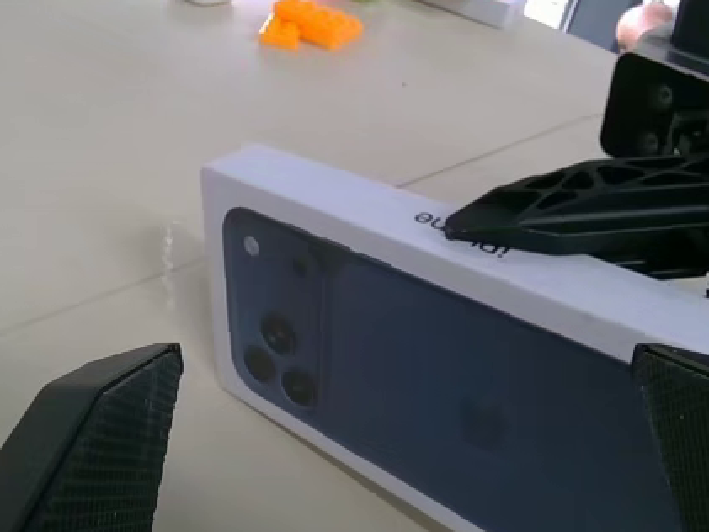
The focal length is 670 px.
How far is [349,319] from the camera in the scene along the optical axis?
0.18 meters

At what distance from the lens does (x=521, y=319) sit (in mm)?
146

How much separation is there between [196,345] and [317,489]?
82 mm

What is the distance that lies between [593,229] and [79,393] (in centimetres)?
12.2

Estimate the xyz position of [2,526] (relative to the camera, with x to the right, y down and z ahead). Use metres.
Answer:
(-0.031, 0.023, 0.056)

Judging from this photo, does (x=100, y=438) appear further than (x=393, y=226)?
No

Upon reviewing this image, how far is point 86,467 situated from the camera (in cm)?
6.7

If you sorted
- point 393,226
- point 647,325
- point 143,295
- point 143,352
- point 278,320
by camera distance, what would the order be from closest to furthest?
point 143,352, point 647,325, point 393,226, point 278,320, point 143,295

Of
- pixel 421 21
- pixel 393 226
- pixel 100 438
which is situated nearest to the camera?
pixel 100 438

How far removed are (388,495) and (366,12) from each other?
0.56 metres

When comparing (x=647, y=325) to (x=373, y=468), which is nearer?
(x=647, y=325)

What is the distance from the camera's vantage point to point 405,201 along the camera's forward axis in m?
0.18

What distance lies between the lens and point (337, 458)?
0.728 ft

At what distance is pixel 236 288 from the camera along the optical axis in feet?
0.69

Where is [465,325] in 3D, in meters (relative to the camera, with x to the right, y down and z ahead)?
(0.026, 0.014, 0.157)

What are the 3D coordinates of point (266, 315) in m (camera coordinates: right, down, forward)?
(-0.027, 0.016, 0.208)

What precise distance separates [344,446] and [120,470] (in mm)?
147

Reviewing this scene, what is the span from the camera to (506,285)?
0.478 ft

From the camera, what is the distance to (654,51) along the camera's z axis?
8.16 inches

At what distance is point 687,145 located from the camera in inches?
7.48

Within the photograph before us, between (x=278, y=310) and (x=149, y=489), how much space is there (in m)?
0.12

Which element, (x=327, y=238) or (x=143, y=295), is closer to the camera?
(x=327, y=238)

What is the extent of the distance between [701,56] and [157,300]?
0.22 m
